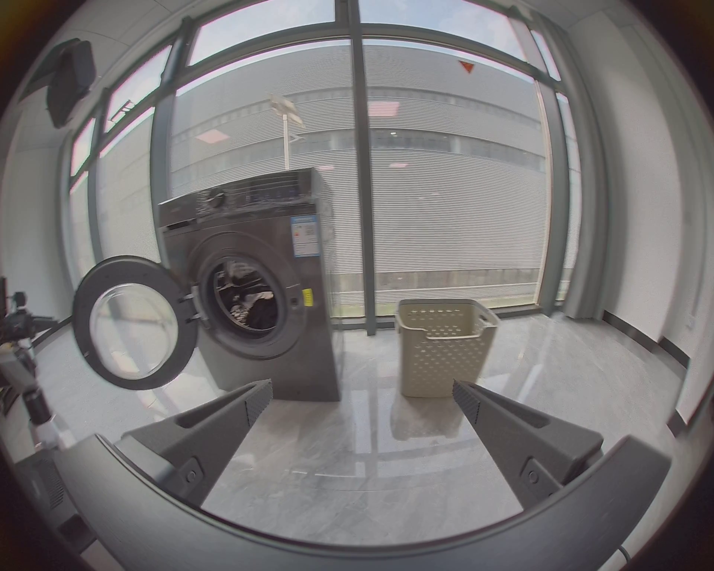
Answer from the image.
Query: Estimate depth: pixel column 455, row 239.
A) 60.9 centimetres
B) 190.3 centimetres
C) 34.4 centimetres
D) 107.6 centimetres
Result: D
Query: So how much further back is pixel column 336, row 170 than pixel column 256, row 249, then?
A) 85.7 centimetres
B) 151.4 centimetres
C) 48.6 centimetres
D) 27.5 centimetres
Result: C
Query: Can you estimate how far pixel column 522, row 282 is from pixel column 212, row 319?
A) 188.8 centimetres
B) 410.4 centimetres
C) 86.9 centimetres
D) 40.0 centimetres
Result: A
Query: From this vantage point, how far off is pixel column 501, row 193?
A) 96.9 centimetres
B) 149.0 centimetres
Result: A
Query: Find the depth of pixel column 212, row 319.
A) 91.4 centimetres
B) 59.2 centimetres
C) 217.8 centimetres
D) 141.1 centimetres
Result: B
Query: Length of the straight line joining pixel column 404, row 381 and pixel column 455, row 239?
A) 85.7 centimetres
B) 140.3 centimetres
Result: A
